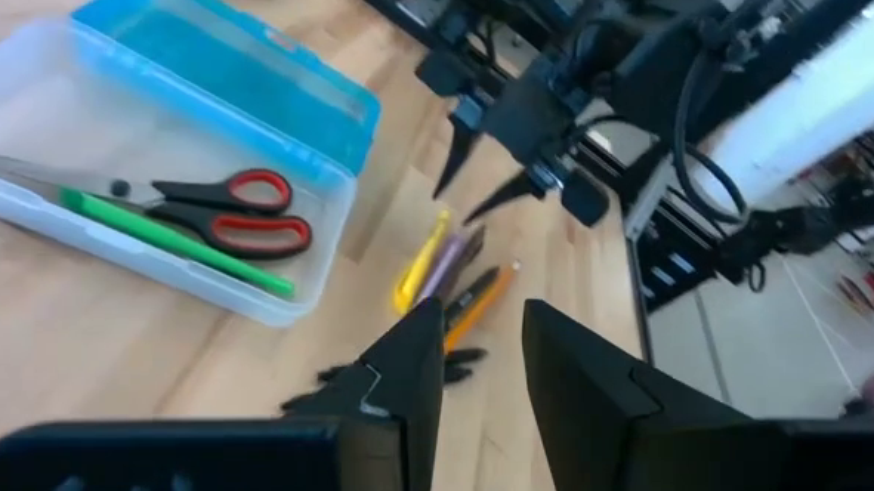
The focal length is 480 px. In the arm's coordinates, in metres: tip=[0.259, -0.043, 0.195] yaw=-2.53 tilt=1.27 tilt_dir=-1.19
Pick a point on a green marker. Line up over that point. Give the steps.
Green marker: at (170, 231)
Where the gripper would land: below the picture
Gap right in the picture ≈ -0.080 m
Gap up in the picture ≈ 0.140 m
Picture right, in the arm's axes = (cos(yaw), sin(yaw)) = (cos(-2.53), sin(-2.53)) = (-0.819, -0.574)
Picture up, in the arm's axes = (-sin(yaw), cos(yaw)) = (0.574, -0.819)
Move = gap right × picture right + gap up × picture up = -0.080 × (-0.819, -0.574) + 0.140 × (0.574, -0.819) = (0.146, -0.069) m
Goal = tip + move = (0.259, -0.043) + (0.146, -0.069) = (0.405, -0.112) m
Distance to move = √(0.146² + (-0.069)²) = 0.161 m
Lined up before moving (within 0.02 m)? 0.161 ≥ 0.02, so no
